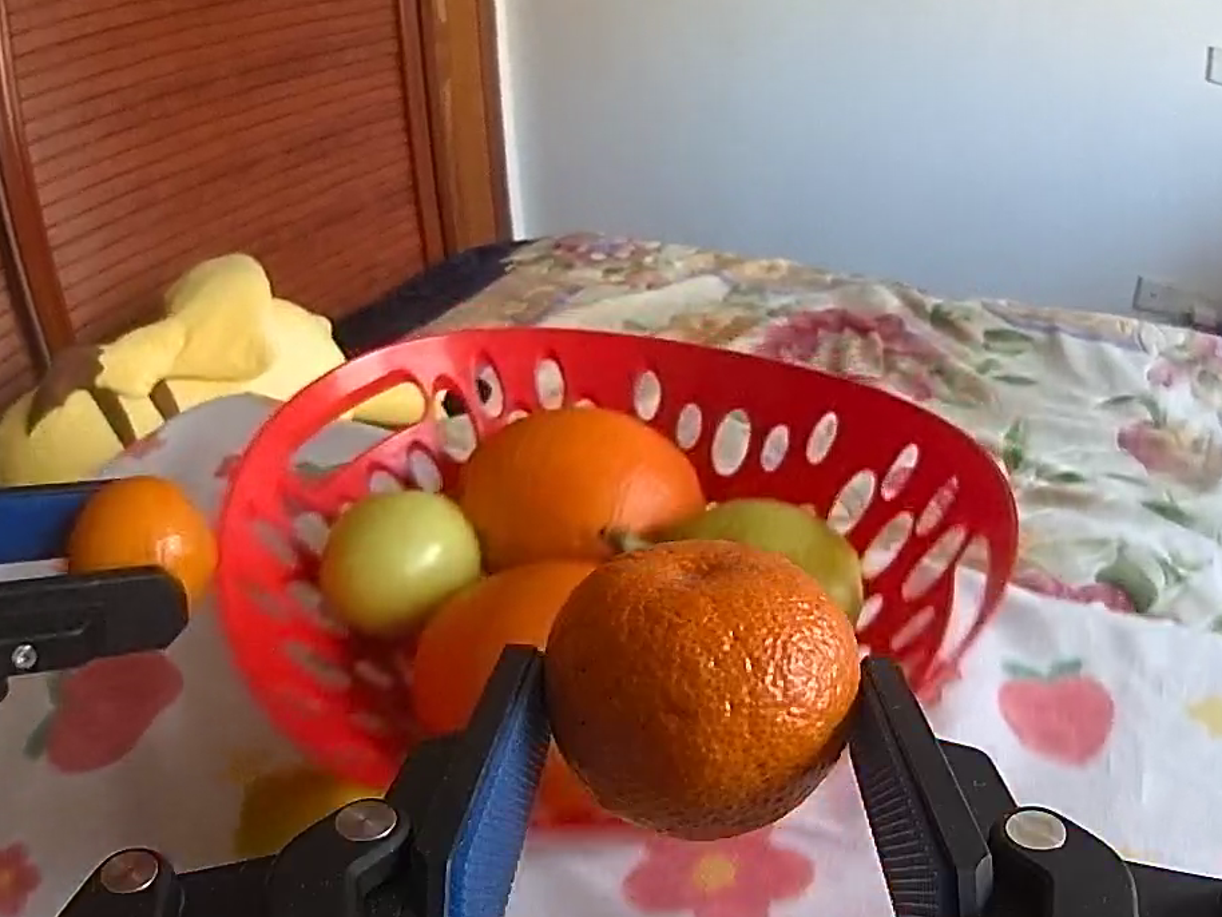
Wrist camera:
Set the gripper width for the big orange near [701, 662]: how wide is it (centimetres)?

roughly 4.1 centimetres

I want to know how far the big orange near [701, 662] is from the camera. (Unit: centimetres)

roughly 9.9 centimetres

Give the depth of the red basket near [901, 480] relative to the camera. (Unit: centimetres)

roughly 28.5 centimetres

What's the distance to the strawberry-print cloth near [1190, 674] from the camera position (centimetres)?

roughly 28.4 centimetres

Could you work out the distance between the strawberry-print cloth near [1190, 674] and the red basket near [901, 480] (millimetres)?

roughly 152 millimetres

